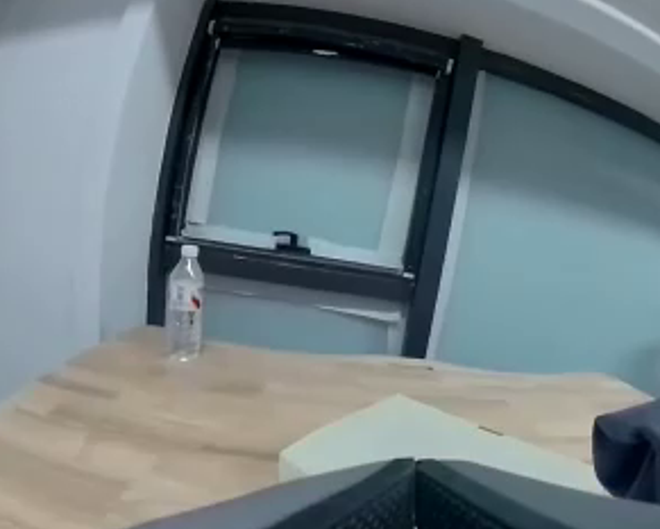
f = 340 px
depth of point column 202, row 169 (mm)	1225
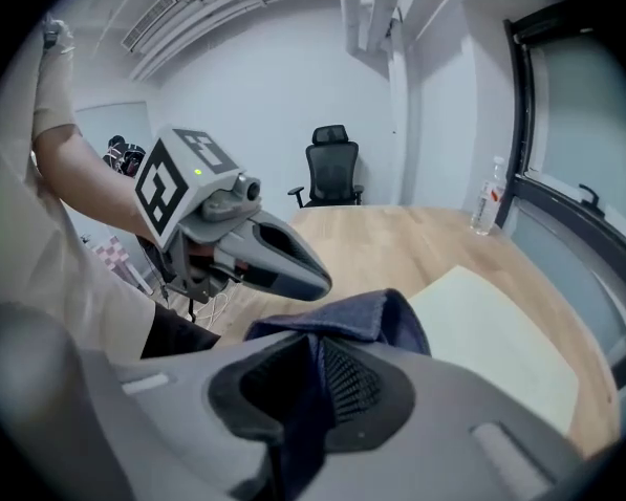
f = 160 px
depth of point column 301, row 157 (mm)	1650
